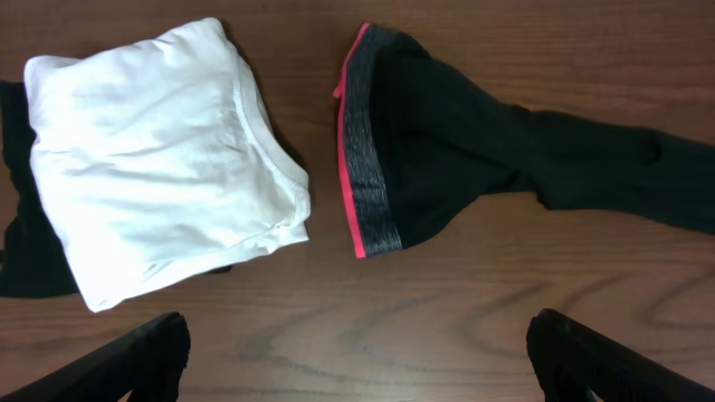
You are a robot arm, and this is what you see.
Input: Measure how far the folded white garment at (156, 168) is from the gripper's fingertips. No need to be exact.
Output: 272 mm.
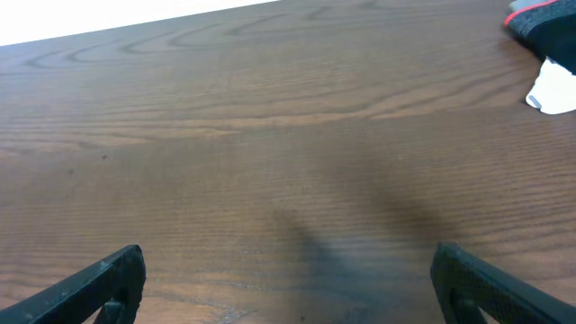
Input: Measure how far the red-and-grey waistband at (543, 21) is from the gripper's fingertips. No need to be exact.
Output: 403 mm.
